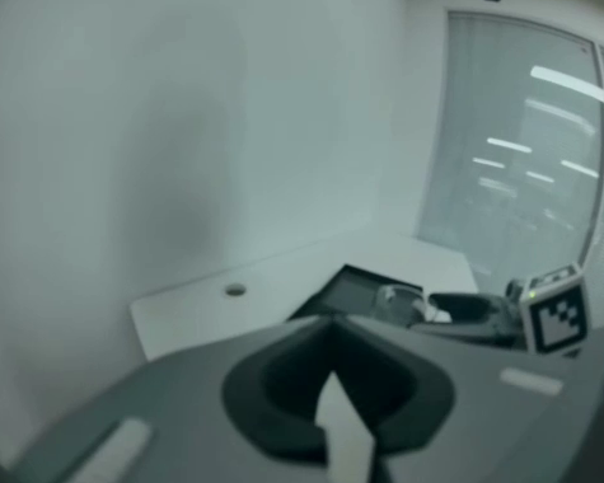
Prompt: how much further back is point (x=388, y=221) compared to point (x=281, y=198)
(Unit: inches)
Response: 22.6in

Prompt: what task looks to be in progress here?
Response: Possibly handling an item at the table

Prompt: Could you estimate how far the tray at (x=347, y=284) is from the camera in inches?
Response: 19.4in

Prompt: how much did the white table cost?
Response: Can't tell the table's price from a photo.

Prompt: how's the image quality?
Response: It's soft and a bit blurry, with a dull greenish-grey cast.

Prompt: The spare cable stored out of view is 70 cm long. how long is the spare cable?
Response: The spare cable is 70 cm long.

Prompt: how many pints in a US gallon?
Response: 8 pints

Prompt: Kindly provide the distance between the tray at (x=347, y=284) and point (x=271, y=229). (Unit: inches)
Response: 10.2in

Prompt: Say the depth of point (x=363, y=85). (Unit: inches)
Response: 24.3in

